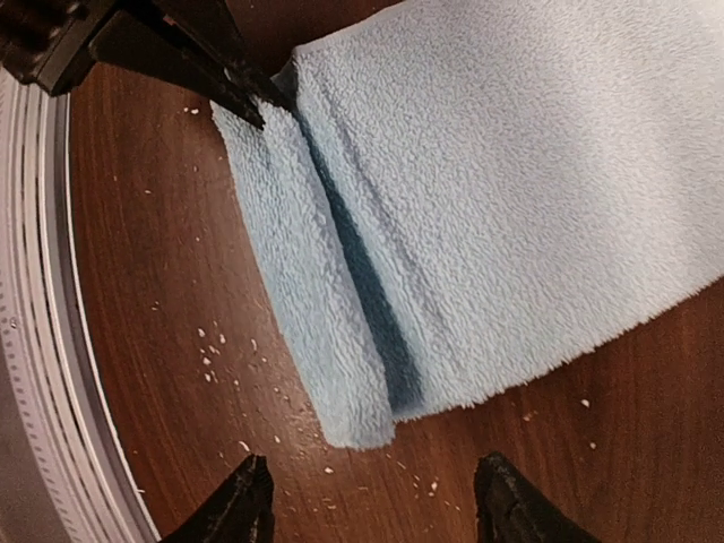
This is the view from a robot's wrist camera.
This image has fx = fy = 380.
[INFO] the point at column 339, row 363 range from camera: 5.2 inches
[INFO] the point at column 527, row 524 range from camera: 2.3 inches
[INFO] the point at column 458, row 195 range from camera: 5.3 inches
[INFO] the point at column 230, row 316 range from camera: 6.9 inches
